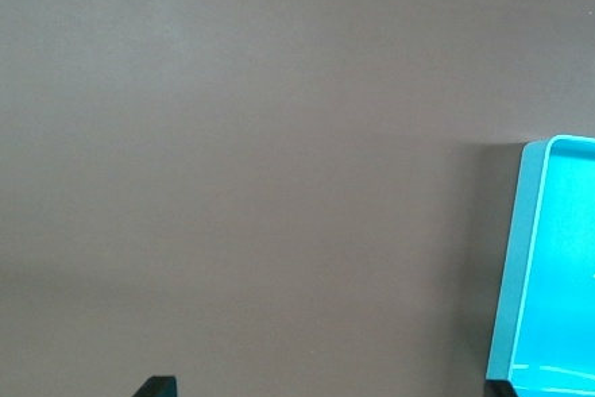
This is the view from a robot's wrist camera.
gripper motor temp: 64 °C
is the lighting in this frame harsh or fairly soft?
It's fairly soft, with a blurry-edged shadow on the grey surface.

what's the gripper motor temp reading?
The gripper motor temperature reads 64 °C.

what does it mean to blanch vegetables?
Boil briefly, then chill in ice water.

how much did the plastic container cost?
Can't tell from a photo.

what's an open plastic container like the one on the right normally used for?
It's normally used for holding or sorting small items.

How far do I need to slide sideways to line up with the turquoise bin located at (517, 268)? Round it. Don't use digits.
Seventeen centimetres to the right.

